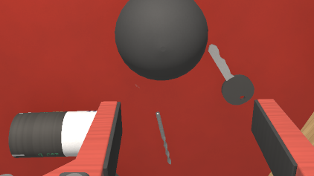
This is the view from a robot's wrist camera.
Reaching the battery means the fingers travel 86 mm left, 75 mm down and 93 mm forward.
Pointing the fingers straight at the drill bit calls for a shift of 4 mm left and 97 mm down.
According to the wrist camera, the ball sits relative to the claw's center line at 7 mm up.
The TCP must translate sideways to align with the key, by 49 mm right.
The gripper's remaining advance to be level with the drill bit is 120 mm.
Counting only the direction the gripper points, the key is ahead of the jaw tips by 123 mm.
The along-axis distance from the fingertips to the ball works out to 69 mm.
